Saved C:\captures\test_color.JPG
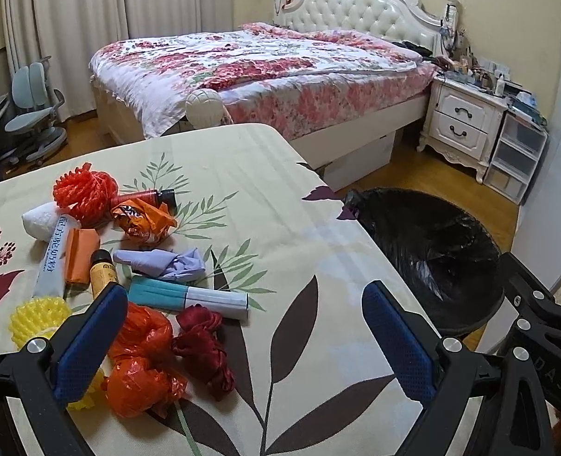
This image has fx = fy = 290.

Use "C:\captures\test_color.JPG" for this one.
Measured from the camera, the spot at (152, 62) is 96.8 centimeters away.
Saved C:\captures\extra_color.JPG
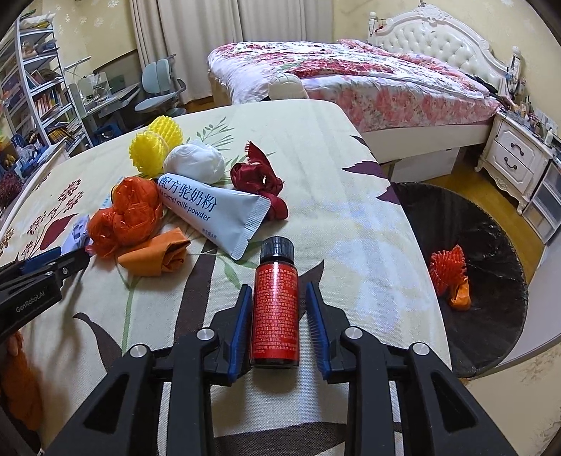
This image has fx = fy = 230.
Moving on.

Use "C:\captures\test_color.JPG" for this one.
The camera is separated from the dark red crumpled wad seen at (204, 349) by 15.3 centimeters.
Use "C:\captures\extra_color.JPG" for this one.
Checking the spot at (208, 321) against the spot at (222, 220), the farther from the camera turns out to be the spot at (222, 220).
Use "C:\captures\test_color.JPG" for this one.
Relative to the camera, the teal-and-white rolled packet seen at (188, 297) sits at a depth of 19.4 centimeters.
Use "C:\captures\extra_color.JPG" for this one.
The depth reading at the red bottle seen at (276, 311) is 10.0 centimeters.
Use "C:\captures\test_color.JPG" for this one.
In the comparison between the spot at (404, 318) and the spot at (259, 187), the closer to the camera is the spot at (404, 318).
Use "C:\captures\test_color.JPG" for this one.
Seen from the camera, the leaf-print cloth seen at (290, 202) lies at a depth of 30.4 centimeters.
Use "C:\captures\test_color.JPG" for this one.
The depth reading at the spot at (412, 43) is 169.9 centimeters.
